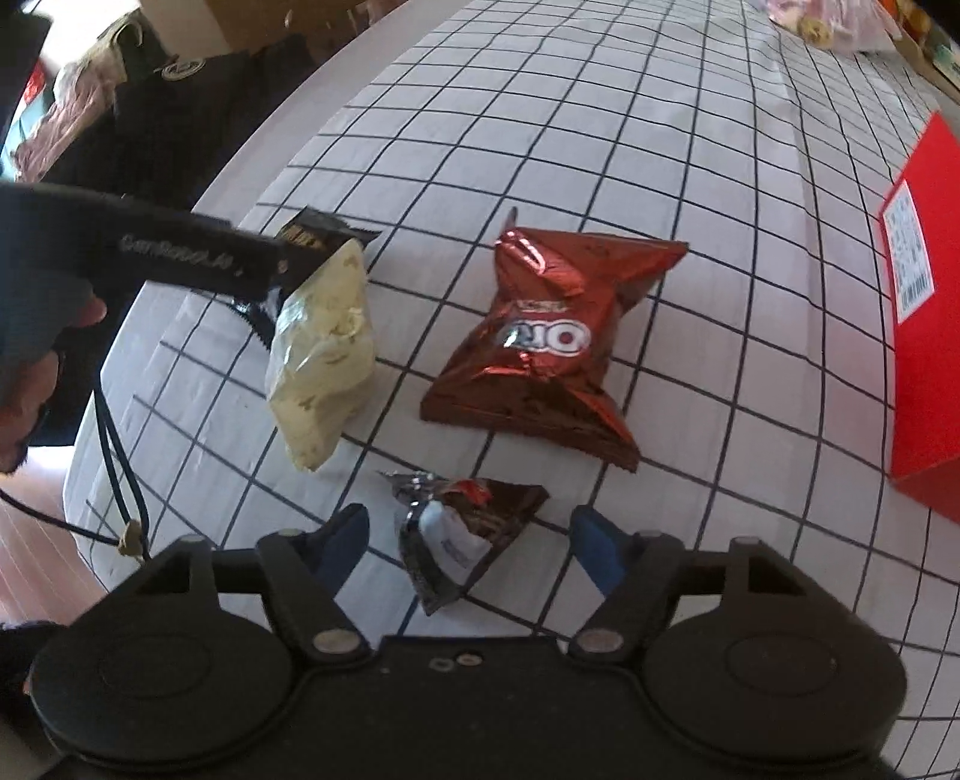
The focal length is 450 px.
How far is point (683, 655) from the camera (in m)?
0.050
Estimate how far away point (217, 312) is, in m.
0.231
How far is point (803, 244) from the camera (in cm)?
19.4
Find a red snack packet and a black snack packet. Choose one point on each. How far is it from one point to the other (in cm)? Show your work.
Red snack packet: at (528, 372), depth ≈ 14.5 cm
Black snack packet: at (455, 529), depth ≈ 13.5 cm
Difference in the image plane ≈ 5.5 cm
Depth difference = 14.5 - 13.5 = 1.0 cm
Straight-line distance = √(difference in the image plane² + depth difference²) = √(5.5² + 1.0²) = 5.6 cm
